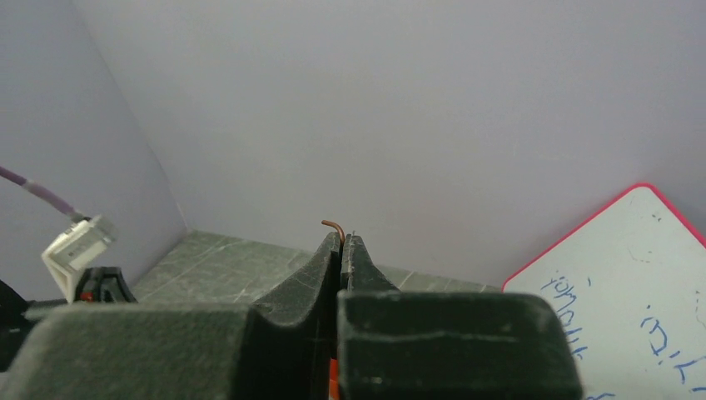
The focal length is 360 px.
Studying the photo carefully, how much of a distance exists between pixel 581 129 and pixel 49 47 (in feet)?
3.061

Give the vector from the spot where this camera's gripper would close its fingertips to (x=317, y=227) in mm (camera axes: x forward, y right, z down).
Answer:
(677, -90, 47)

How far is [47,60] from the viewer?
671mm

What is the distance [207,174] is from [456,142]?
0.595 metres

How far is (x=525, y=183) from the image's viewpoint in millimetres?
587

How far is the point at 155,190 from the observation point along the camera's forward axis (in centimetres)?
91.6

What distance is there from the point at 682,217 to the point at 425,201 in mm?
363

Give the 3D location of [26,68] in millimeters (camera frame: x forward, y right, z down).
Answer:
(644, -600, -233)

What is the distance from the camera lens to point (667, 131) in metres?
0.471

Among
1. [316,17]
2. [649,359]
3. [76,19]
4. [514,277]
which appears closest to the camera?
[649,359]

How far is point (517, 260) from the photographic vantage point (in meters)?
0.676

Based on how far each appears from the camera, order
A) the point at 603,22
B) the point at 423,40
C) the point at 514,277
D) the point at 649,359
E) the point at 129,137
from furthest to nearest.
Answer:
the point at 129,137 → the point at 514,277 → the point at 423,40 → the point at 603,22 → the point at 649,359

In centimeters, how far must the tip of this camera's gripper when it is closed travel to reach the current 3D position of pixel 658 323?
46.0

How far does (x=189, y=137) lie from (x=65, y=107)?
229 mm

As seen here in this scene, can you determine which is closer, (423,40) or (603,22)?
(603,22)

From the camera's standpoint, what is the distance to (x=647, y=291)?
0.442 m

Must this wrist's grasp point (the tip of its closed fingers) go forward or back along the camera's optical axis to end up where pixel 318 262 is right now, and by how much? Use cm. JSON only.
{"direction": "back", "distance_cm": 4.1}

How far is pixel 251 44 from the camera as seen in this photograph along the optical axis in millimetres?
627

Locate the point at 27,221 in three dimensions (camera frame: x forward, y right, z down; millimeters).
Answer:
(669, -621, 43)

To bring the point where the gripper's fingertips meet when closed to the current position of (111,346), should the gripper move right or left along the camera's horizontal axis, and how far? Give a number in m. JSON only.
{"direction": "left", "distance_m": 0.016}

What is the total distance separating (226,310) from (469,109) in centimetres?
57.0

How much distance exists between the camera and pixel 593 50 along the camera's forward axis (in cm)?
45.3

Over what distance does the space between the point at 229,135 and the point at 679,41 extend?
744mm

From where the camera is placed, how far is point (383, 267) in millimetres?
810

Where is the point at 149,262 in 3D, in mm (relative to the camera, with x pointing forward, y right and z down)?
(917, -537, 165)

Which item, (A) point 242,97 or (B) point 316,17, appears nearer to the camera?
(B) point 316,17

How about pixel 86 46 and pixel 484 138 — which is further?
pixel 86 46
